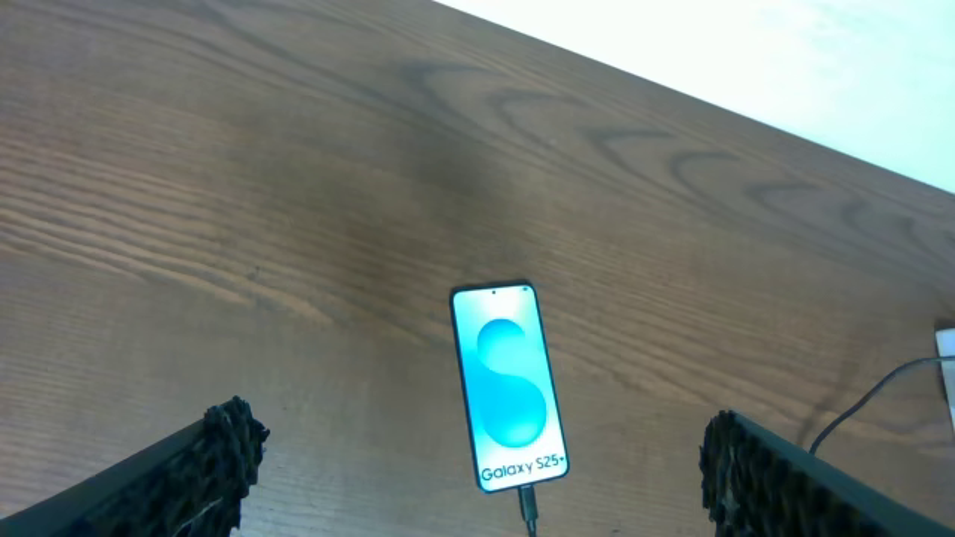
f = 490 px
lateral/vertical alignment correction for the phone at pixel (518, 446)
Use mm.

29 right and 217 down

